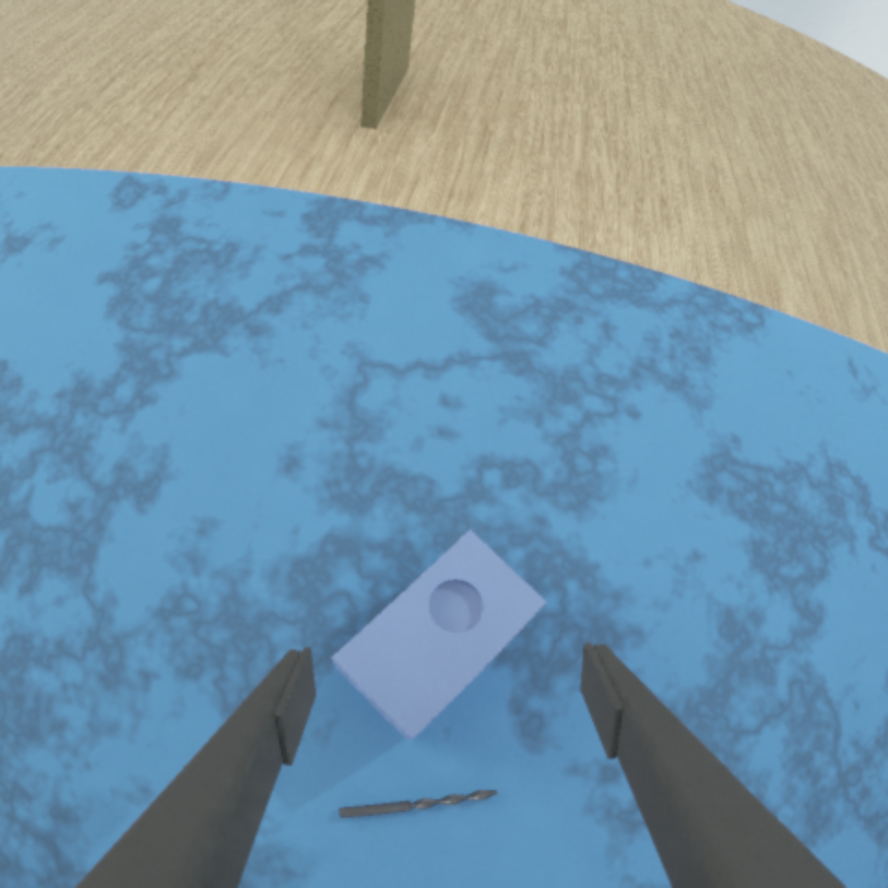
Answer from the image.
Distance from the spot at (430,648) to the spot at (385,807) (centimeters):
6
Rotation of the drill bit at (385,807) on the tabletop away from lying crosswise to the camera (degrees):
8
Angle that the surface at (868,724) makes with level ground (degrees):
0
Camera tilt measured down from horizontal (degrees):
62
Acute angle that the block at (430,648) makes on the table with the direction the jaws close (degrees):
45
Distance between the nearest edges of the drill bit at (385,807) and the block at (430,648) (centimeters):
2
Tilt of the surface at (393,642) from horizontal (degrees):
0
